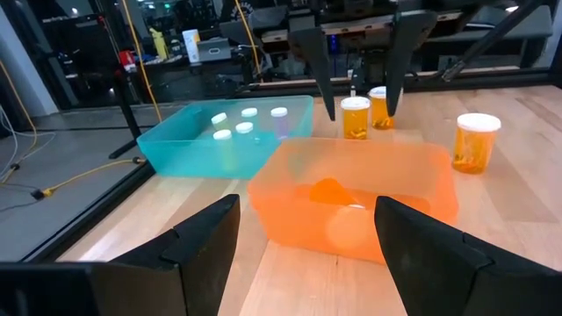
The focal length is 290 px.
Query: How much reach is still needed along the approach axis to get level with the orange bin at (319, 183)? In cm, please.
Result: 24.4
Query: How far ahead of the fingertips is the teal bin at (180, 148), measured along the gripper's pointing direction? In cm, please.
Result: 30.9
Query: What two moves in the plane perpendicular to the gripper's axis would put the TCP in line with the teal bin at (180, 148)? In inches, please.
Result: 6.5 left, 2.9 down
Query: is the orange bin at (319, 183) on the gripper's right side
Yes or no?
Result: Yes.
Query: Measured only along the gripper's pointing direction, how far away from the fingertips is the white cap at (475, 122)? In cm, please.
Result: 25.9
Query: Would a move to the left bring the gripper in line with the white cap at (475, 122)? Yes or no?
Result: No.
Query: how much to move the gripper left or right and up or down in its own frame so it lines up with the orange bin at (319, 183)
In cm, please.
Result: 3.6 right, 10.0 down
